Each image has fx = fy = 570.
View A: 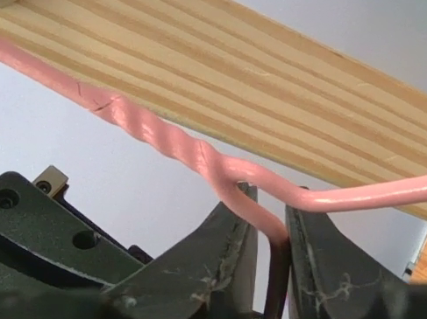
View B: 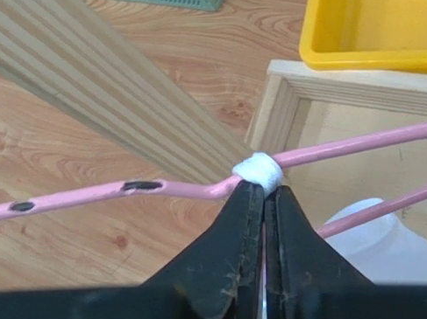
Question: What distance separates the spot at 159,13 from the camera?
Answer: Approx. 25.7 inches

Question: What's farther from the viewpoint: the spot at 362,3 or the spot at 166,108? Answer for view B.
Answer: The spot at 362,3

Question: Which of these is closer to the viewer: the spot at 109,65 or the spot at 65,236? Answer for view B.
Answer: The spot at 109,65

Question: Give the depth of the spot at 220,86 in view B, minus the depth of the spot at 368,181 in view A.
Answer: 14.3 inches

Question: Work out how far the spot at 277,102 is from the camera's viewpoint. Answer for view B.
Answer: Approx. 19.0 inches

